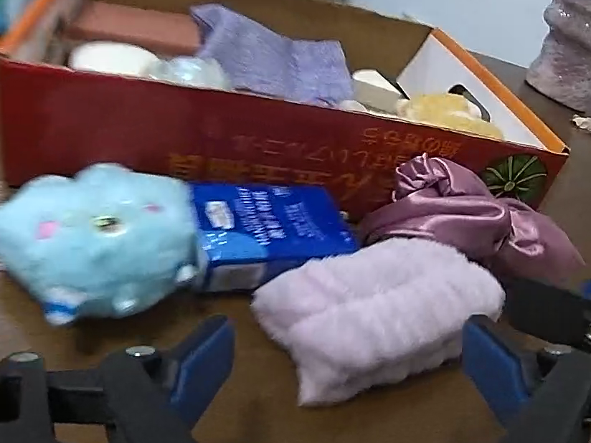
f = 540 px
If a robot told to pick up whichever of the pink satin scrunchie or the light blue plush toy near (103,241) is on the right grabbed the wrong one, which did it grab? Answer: The light blue plush toy.
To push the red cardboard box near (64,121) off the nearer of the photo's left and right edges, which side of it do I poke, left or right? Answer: Right.
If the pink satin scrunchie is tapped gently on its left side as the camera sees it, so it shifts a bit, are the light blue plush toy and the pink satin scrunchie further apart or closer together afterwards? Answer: Further apart.
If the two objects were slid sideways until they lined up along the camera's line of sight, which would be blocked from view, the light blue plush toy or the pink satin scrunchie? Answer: The pink satin scrunchie.
